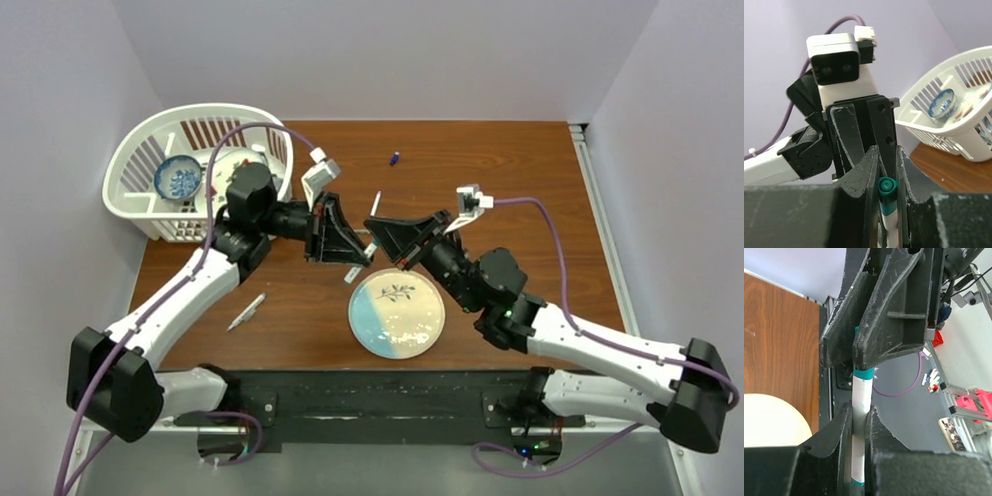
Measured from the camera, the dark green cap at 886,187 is 11.5 cm away.
